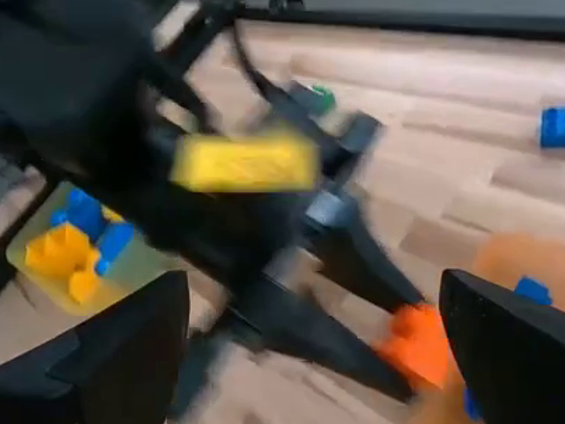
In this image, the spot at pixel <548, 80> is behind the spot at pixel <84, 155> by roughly 27.3 cm.
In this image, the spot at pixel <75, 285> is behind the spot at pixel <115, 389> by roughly 44.7 cm.
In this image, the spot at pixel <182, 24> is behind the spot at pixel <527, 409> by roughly 74.4 cm.
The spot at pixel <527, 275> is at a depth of 36.1 cm.
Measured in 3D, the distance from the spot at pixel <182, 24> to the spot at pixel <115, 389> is 85.1 cm.
